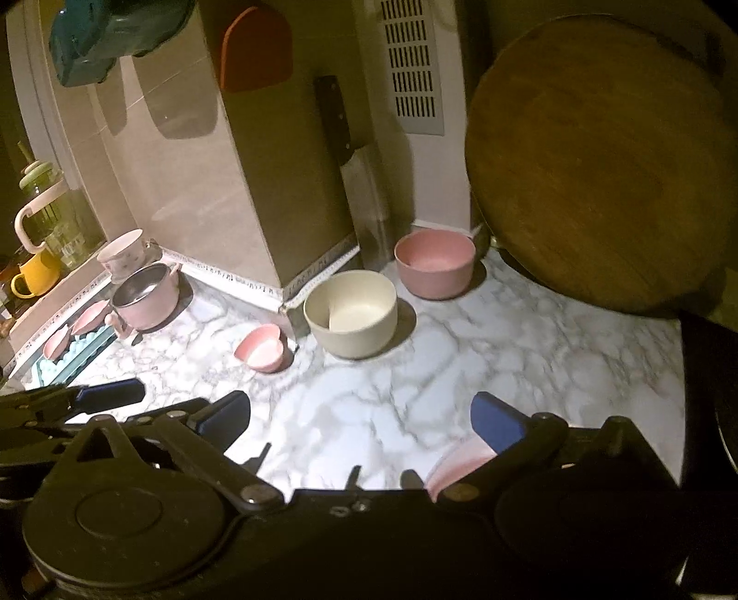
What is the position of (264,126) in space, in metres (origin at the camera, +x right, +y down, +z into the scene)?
(-0.104, -0.200, 0.320)

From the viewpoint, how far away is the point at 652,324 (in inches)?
14.33

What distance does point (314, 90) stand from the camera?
1.161ft

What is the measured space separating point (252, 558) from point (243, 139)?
0.357 meters

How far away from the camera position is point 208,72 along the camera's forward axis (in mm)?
248

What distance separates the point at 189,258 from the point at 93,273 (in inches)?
11.20

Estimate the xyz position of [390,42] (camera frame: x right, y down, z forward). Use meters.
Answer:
(0.038, -0.366, 0.359)

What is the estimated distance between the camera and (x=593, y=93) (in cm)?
24.4

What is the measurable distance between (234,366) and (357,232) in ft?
0.827

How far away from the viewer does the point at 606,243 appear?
0.347m

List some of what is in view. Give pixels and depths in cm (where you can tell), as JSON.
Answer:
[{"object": "pink plate", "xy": [456, 466], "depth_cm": 26.4}, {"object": "black stove", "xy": [710, 392]}, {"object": "cream bowl", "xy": [350, 319], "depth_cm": 47.6}, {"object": "small pink heart dish", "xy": [260, 347], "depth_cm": 45.8}, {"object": "cleaver", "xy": [355, 171], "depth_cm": 44.0}, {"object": "pink bowl", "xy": [436, 263]}]

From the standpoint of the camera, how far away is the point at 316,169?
40.4 centimetres

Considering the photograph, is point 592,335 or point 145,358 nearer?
point 592,335

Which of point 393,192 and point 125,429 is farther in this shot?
point 393,192

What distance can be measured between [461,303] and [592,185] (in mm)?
239

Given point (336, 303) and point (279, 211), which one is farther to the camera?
point (336, 303)

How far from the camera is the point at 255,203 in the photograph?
0.348 m

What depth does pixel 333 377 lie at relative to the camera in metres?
0.403
